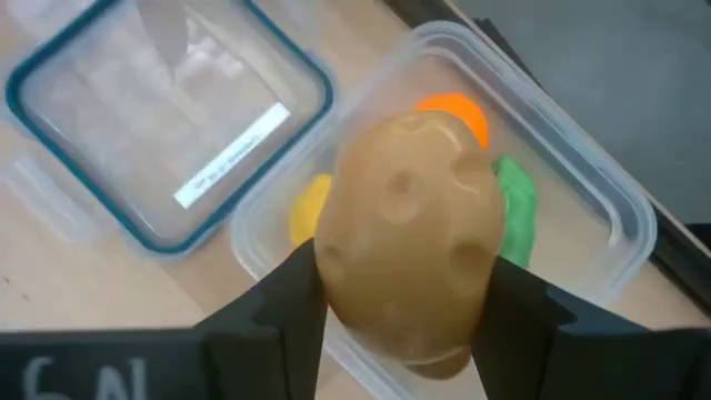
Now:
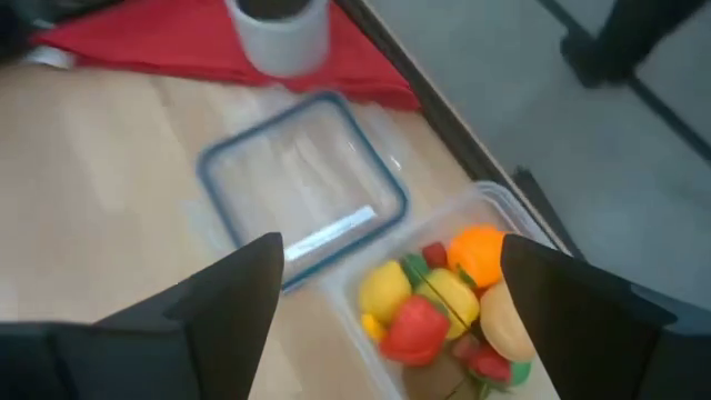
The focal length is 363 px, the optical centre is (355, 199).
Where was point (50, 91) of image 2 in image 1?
out of view
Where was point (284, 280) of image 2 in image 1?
[186, 236]
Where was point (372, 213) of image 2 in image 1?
[286, 112]
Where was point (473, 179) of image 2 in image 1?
[418, 31]
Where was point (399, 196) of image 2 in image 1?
[317, 75]
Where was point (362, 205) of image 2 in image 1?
[269, 104]
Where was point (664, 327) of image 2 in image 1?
on the gripper
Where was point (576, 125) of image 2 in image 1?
out of view
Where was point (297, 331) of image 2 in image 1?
[223, 292]
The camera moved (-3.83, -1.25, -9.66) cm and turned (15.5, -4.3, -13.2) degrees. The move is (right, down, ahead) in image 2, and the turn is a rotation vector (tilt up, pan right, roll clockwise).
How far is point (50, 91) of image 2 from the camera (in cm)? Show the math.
In image 1: out of view, so can't triangulate
Depth ≈ 39.6 cm
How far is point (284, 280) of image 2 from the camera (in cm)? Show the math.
In image 1: (186, 236)
Lens distortion: small
With the camera's turn undone = (186, 236) rotated by (-15.5, 4.3, 13.2) degrees = (195, 298)
Shift in x = 195 − 284 = -89 px
Pixels from centre = 195 − 355 = -160 px
Depth = (focal length × move right − pixels from centre × move ahead) ÷ shift = (363 × (-3.83) − (-160) × (-9.66)) ÷ (-89) = (-1390.29 − 1545.6) ÷ (-89) = -2935.89 ÷ (-89) = 33.0 cm
